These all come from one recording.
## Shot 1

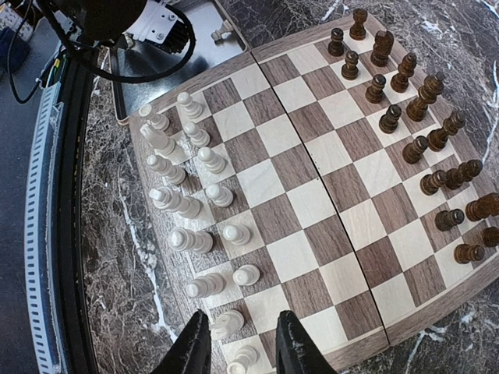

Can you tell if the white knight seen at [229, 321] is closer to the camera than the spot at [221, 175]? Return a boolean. true
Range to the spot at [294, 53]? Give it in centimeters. approximately 22.9 cm
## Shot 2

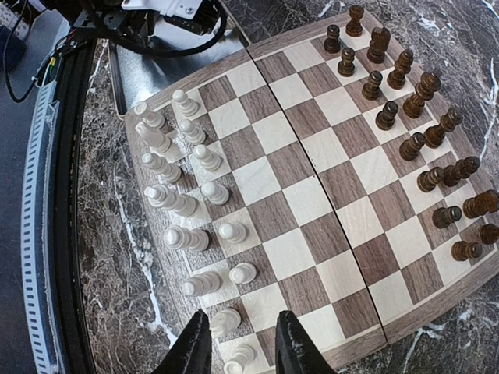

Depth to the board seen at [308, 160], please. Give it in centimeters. approximately 20.0 cm
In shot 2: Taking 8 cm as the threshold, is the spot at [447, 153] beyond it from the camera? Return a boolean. true
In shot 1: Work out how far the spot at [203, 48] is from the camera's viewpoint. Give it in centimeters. approximately 28.9 cm
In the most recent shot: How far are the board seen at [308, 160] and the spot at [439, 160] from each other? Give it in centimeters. approximately 11.2 cm
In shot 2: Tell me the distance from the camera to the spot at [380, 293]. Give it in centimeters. approximately 16.5 cm
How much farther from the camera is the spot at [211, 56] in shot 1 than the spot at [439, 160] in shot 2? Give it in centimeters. 10.5 cm
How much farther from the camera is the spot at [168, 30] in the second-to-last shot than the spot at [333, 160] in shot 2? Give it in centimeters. 4.1 cm
